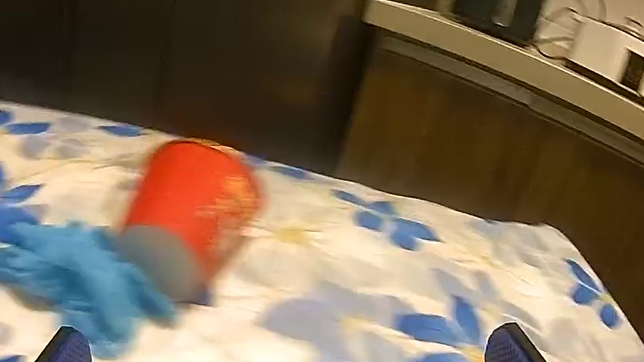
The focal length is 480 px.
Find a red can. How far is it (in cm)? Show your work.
Location: (197, 200)
Edges: (138, 189), (238, 243)
Size in pixels = √((238 - 138)² + (243 - 189)²) = 114 px
Physical size ≈ 6.1 cm
Depth = focal length · physical size / size in pixels = 480 · 6.1 / 114 = 25.7 cm
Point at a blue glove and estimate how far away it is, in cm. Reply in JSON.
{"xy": [71, 267], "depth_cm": 20.6}
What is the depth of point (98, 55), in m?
1.051
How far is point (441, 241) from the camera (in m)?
0.404
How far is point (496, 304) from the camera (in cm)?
33.5
